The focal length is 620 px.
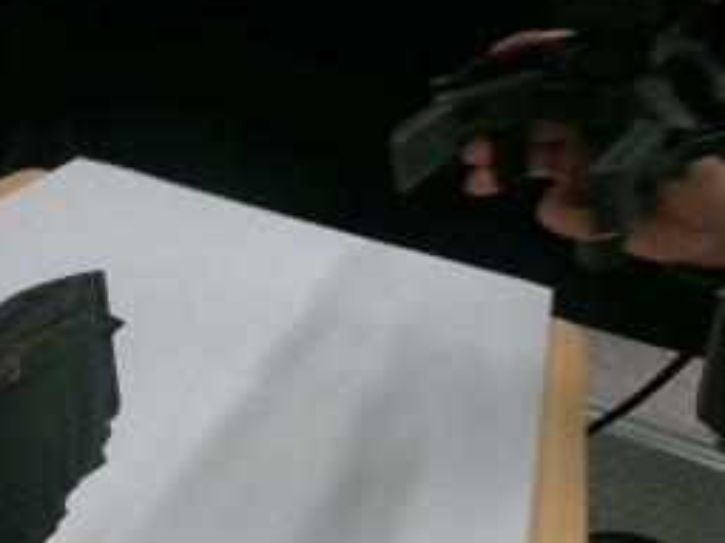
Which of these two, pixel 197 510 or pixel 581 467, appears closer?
pixel 197 510

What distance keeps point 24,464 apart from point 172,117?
140.0 centimetres

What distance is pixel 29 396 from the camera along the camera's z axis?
68mm

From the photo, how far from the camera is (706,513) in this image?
46.96 inches

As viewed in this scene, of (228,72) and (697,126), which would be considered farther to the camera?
(228,72)

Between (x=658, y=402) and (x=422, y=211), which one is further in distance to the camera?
(x=658, y=402)

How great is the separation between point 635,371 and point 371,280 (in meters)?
1.183

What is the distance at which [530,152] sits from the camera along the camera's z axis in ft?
1.003

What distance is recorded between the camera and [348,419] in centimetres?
39.9

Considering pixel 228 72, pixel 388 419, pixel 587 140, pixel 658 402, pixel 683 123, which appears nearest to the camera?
pixel 683 123

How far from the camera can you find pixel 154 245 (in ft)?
1.750

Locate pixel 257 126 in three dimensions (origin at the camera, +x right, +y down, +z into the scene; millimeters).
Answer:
(-224, -306, 1308)

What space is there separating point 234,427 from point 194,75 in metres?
1.088

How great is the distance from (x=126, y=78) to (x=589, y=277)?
1090mm

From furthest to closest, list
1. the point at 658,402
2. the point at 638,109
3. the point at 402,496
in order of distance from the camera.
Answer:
the point at 658,402 → the point at 402,496 → the point at 638,109

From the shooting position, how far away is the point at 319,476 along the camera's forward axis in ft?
1.174

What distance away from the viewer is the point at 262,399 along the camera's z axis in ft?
1.317

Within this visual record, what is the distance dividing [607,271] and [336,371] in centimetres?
100.8

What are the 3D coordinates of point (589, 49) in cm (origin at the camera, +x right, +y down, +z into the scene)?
(9.8, -9.6, 26.9)

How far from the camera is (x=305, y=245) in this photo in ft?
1.879

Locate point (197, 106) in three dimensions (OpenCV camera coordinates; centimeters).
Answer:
(-35.7, -35.6, 133.1)

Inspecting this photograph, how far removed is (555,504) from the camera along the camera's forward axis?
0.391m

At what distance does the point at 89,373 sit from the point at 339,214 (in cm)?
127.6
